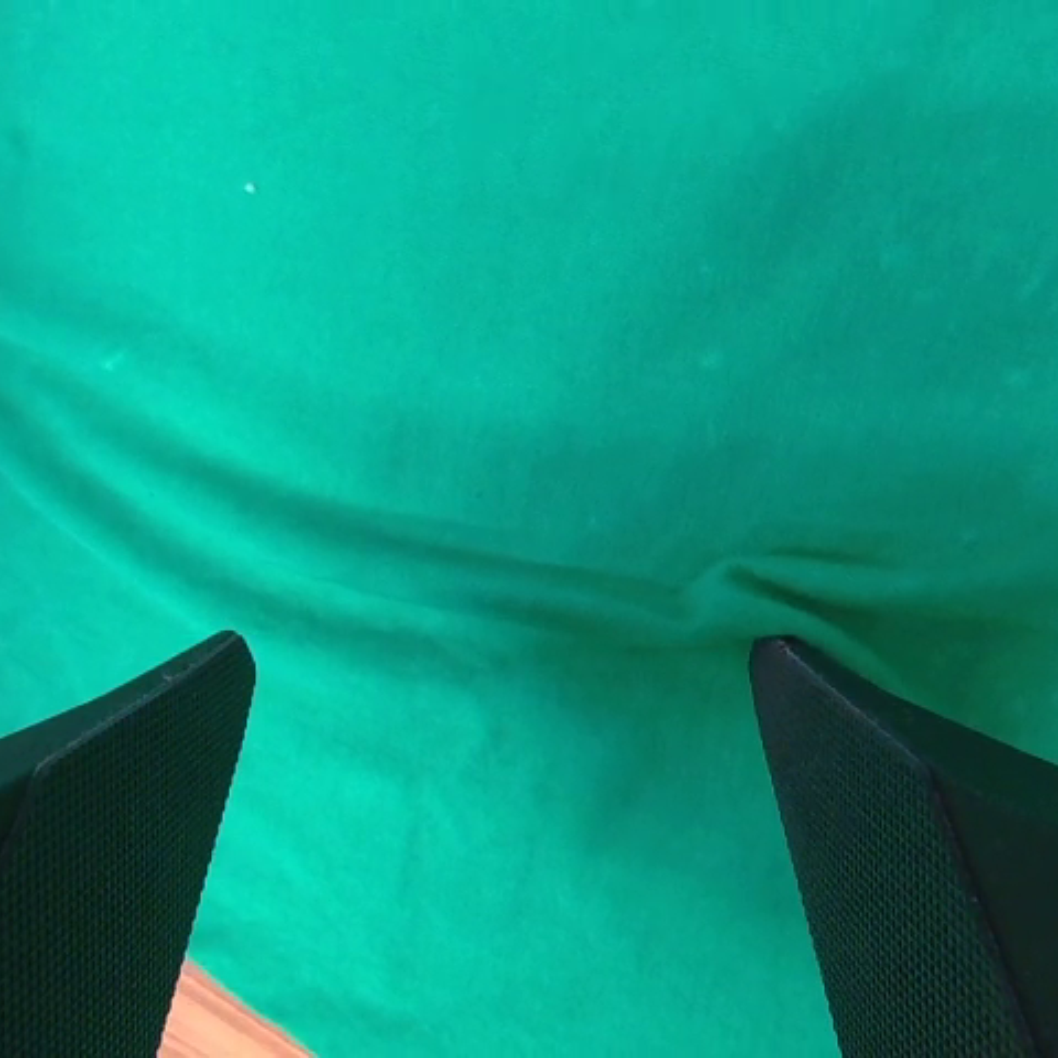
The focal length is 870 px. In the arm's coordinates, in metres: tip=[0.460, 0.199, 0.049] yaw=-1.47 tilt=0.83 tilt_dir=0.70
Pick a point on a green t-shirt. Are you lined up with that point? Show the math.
Green t-shirt: pixel (525, 243)
Where the gripper would land if lowered vertically: (575, 605)
Error right in the image ≈ -0.009 m
Error up in the image ≈ 0.069 m
Image right, in the arm's axes = (cos(yaw), sin(yaw)) = (cos(-1.47), sin(-1.47)) = (0.101, -0.995)
Image up, in the arm's axes = (-sin(yaw), cos(yaw)) = (0.995, 0.101)
Move = error right × image right + error up × image up = -0.009 × (0.101, -0.995) + 0.069 × (0.995, 0.101) = (0.068, 0.016) m
Goal = tip + move = (0.460, 0.199) + (0.068, 0.016) = (0.528, 0.215) m
Length of the move = √(0.068² + 0.016²) = 0.070 m
Lined up (within 0.02 m)? 0.070 ≥ 0.02, so no
